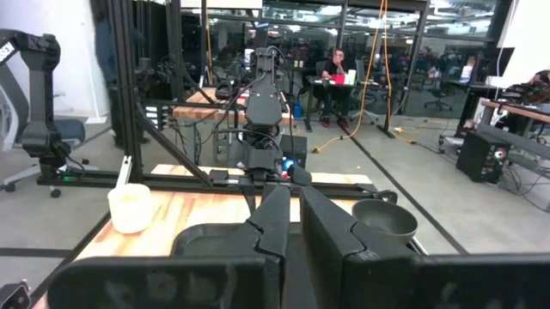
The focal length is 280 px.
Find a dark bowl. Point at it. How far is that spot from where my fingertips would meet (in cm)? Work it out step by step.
Where the fingertips would meet: pixel (299, 200), depth ≈ 10.9 cm
Dark bowl: pixel (384, 215), depth ≈ 68.4 cm
Forward = object depth - fingertip depth = 68.4 - 10.9 = 57.5 cm
Right of the fingertips ≈ 26.5 cm
Down from the fingertips ≈ 13.7 cm
Total distance = √(forward² + right² + down²) = √(57.5² + 26.5² + 13.7²) = 64.8 cm
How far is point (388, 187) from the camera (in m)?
2.497
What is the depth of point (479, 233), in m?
1.978
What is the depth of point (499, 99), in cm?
294.1
